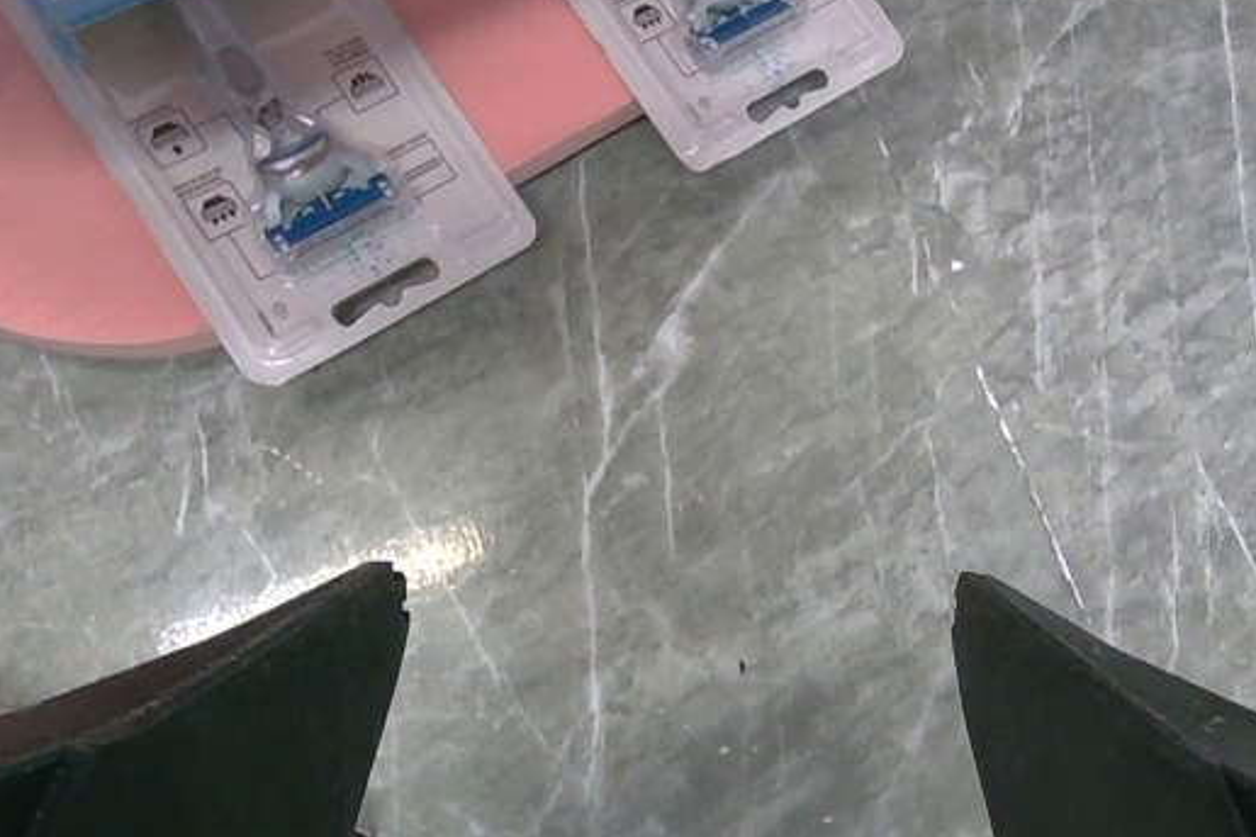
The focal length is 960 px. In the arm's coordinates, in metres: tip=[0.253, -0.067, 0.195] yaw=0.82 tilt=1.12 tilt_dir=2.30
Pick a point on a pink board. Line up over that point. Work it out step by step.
Pink board: at (49, 259)
Going straight down, the gripper lands at: (593, 649)
Offset right in the picture ≈ -0.172 m
Offset up in the picture ≈ 0.110 m
Picture right, in the arm's axes = (cos(yaw), sin(yaw)) = (cos(0.82), sin(0.82)) = (0.682, 0.731)
Picture up, in the arm's axes = (-sin(yaw), cos(yaw)) = (-0.731, 0.682)
Move = offset right · picture right + offset up · picture up = -0.172 · (0.682, 0.731) + 0.110 · (-0.731, 0.682) = (-0.198, -0.051) m
Target = tip + move = (0.253, -0.067) + (-0.198, -0.051) = (0.055, -0.118) m
Length of the move = √((-0.198)² + (-0.051)²) = 0.204 m
Lined up to begin with (within 0.02 m)? 0.204 ≥ 0.02, so no
